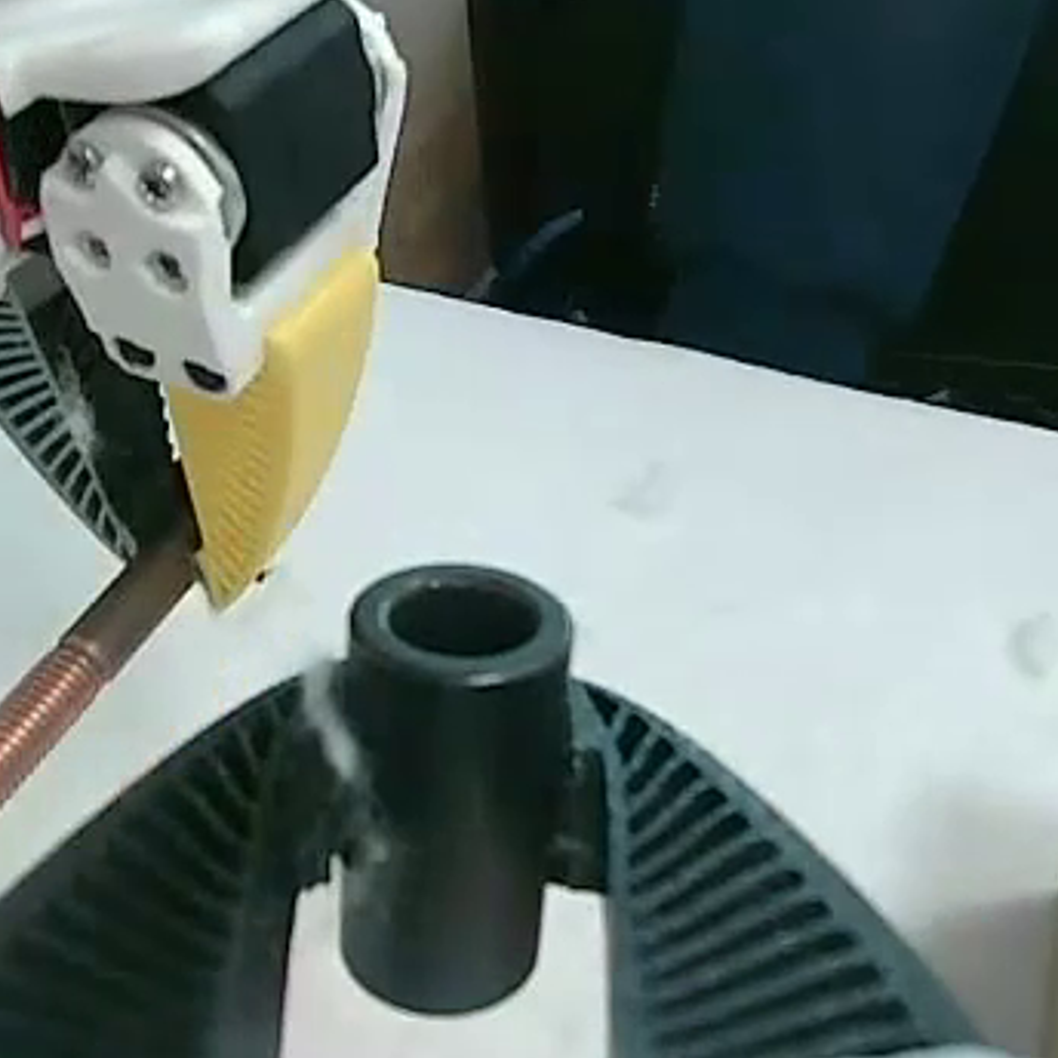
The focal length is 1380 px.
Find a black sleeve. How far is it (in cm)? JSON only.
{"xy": [453, 804], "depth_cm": 11.9}
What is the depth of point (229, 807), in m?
0.11
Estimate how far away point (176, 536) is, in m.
0.23
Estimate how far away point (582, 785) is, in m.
0.12
